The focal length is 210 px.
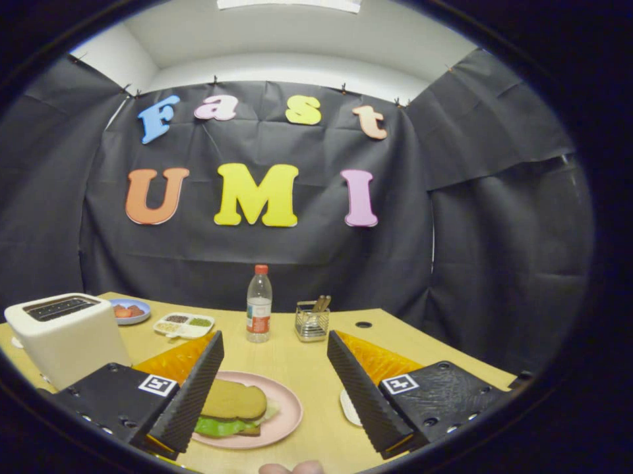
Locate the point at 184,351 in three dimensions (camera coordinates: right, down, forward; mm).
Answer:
(-74, 78, 89)

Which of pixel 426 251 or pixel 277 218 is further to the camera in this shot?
pixel 426 251

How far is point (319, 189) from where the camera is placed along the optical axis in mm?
938

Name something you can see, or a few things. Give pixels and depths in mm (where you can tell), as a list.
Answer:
- water bottle (258,304)
- pink plate (286,411)
- divided dish (183,324): 463 mm
- wire holder (312,320)
- leafy greens (223,426)
- white toaster (66,336)

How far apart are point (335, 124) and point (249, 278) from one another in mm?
984

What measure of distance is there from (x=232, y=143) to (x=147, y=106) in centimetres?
68.6

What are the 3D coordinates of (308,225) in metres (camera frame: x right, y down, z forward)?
(-0.032, -0.057, 0.912)

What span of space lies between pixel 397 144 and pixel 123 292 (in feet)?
5.414

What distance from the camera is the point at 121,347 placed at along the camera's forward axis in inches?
7.65

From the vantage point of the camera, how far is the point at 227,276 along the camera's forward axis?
798 mm

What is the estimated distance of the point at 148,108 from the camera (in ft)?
2.225

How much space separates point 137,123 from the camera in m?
0.668

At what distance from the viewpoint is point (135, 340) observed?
0.308 metres

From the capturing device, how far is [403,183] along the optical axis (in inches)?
39.66

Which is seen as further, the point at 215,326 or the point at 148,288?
the point at 148,288

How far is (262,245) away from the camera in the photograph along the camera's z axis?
0.853 meters

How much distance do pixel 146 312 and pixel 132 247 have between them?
0.409 meters
